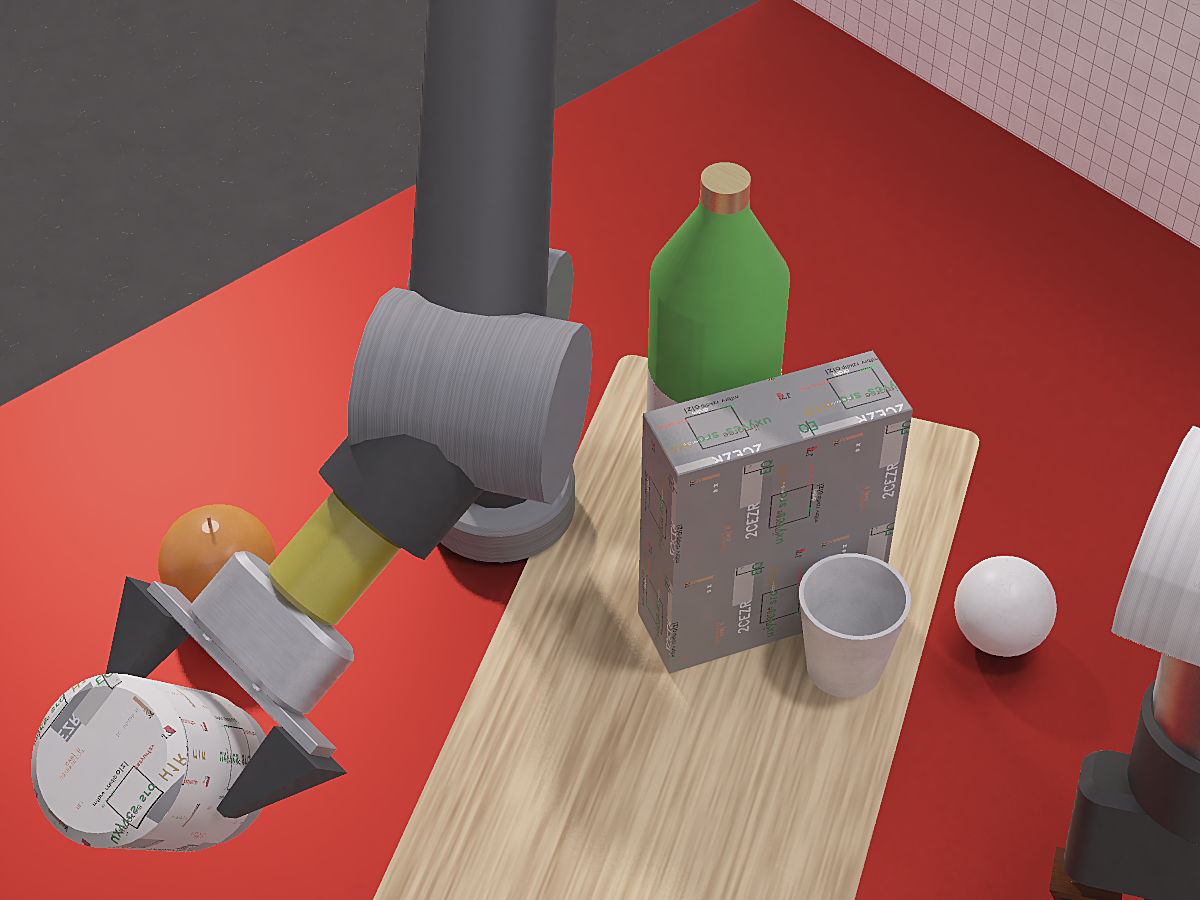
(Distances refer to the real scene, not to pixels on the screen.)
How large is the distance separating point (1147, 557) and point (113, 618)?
0.853 m

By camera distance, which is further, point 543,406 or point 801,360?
point 801,360

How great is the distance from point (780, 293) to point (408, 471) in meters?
0.448

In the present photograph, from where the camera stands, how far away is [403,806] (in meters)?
1.311

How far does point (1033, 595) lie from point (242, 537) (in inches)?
20.51

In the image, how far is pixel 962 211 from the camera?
67.38 inches

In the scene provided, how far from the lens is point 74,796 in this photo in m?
0.889

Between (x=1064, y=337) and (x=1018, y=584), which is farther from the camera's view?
(x=1064, y=337)

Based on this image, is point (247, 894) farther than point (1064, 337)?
No

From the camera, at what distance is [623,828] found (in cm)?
129.8

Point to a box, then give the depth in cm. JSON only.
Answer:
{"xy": [763, 502], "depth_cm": 128.8}

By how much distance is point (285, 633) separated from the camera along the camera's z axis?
915mm

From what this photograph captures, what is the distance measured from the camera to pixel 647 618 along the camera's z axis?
1.396 meters

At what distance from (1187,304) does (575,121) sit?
0.536 m

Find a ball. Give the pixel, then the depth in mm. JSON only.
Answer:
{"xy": [1005, 606], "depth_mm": 1348}

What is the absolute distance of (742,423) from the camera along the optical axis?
126.8 cm

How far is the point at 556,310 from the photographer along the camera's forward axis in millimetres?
1329

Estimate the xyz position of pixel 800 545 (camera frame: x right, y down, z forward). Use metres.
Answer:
(0.129, 0.061, 1.334)

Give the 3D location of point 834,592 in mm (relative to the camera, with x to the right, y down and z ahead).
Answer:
(155, 94, 1371)
